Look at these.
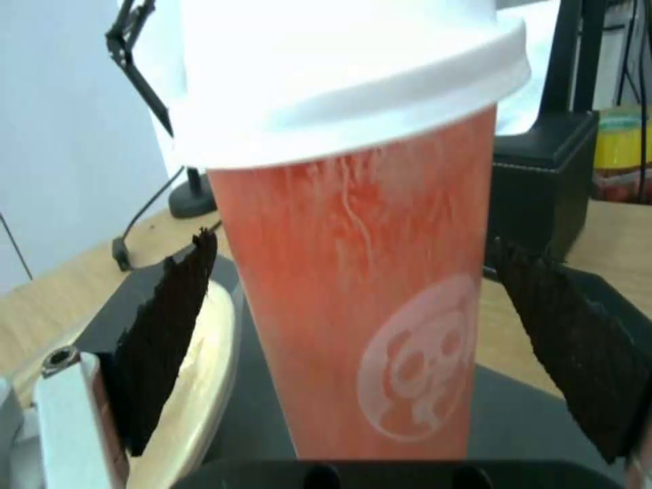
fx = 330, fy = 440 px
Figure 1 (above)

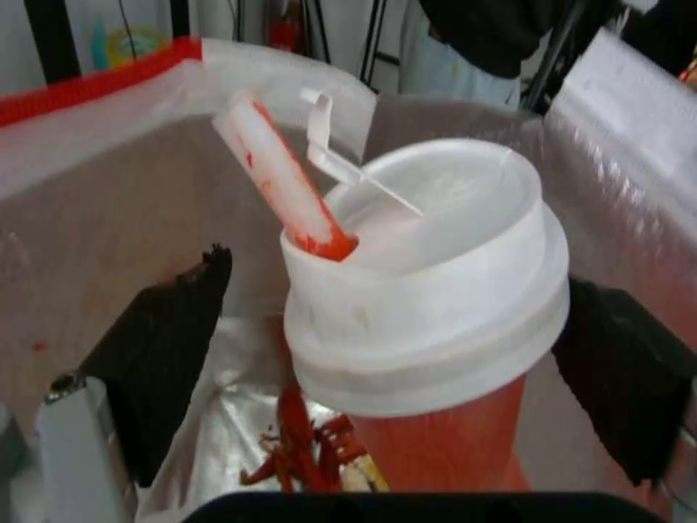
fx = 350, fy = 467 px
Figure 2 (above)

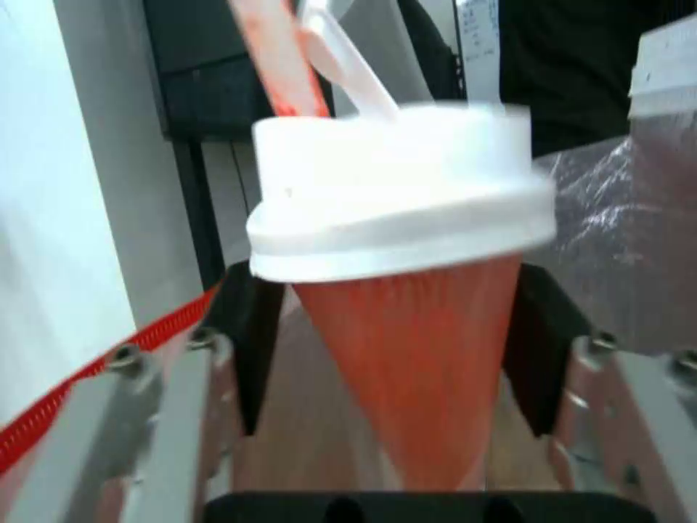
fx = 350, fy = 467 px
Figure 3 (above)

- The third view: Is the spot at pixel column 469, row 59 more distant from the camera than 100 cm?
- Yes.
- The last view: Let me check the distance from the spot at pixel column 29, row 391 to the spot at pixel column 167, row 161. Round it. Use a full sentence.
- distance from the spot at pixel column 29, row 391 to the spot at pixel column 167, row 161 is roughly 50 cm
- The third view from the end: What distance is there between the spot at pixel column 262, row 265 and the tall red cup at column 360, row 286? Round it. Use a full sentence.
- The spot at pixel column 262, row 265 and the tall red cup at column 360, row 286 sit about 3 cm from each other.
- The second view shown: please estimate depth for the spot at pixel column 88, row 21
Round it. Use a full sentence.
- Seen from the camera, the spot at pixel column 88, row 21 lies at a depth of 67 cm.
